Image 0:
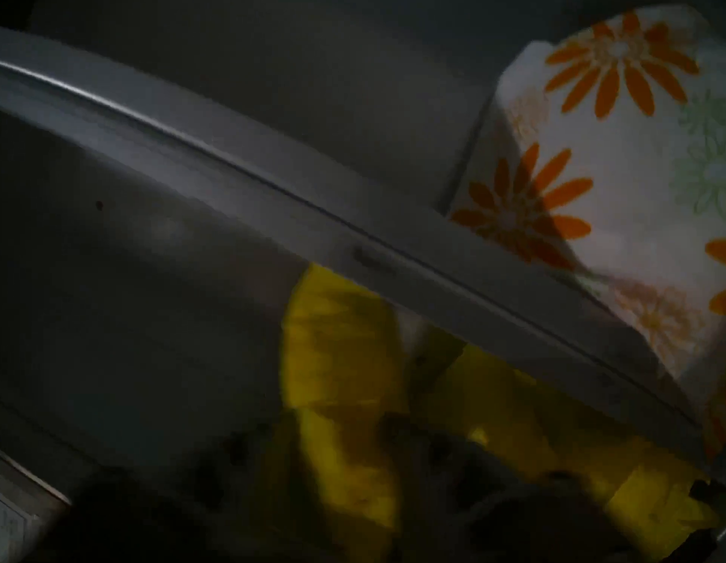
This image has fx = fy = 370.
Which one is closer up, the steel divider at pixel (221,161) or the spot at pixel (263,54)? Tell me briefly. The steel divider at pixel (221,161), I think.
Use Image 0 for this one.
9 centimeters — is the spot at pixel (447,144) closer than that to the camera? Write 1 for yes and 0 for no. 0
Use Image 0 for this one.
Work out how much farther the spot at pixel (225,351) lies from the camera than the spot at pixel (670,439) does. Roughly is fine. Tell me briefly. The gap is 9 centimeters.
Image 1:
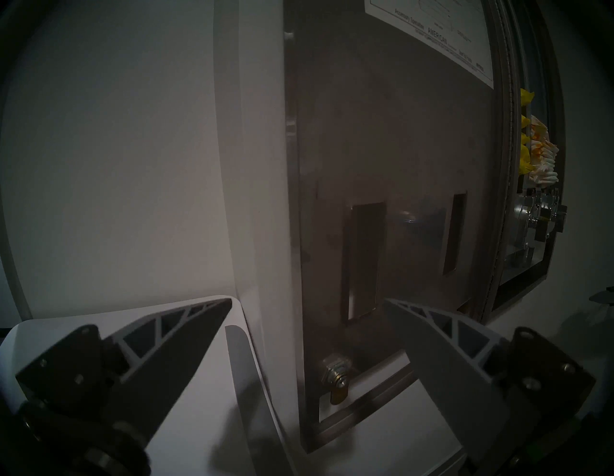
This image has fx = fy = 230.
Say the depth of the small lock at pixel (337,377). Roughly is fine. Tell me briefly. I'd estimate 17 centimeters.
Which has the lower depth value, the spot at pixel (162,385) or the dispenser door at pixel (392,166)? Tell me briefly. Looks like the spot at pixel (162,385).
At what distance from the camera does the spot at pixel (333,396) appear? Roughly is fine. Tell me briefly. 17 centimeters.
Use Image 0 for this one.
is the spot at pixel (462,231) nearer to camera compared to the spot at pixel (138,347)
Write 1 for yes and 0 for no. 1
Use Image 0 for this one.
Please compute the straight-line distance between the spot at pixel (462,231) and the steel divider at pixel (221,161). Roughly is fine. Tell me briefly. Approximately 6 centimeters.
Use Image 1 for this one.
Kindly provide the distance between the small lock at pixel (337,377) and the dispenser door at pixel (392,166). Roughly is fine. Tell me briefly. Roughly 16 centimeters.
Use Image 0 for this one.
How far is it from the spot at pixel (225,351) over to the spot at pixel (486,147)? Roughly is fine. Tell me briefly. Around 16 centimeters, point to point.
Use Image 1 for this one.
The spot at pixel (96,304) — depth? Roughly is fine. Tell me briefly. 38 centimeters.
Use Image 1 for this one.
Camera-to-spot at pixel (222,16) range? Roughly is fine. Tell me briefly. I'd estimate 24 centimeters.
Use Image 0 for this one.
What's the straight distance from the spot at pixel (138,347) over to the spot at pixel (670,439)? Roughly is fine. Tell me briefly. They're about 24 centimeters apart.
